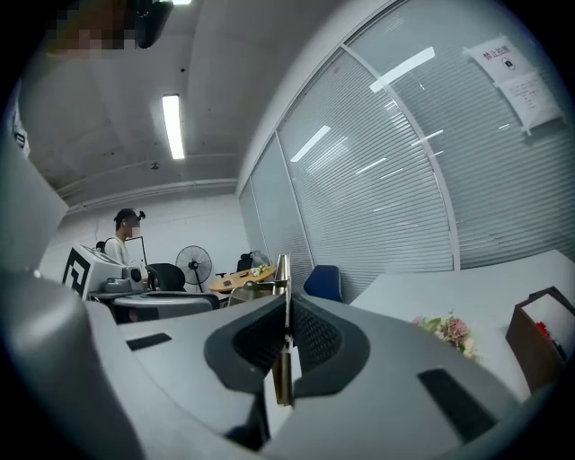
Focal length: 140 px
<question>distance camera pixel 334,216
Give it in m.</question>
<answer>1.005 metres.</answer>
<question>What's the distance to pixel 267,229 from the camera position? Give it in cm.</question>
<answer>213.1 centimetres.</answer>
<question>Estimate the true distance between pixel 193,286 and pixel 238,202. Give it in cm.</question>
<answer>227.9 centimetres.</answer>
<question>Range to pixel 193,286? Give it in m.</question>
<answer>2.515 metres.</answer>
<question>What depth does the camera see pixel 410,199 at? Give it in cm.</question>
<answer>56.0 centimetres.</answer>
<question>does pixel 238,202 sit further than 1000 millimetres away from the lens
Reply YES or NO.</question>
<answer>YES.</answer>
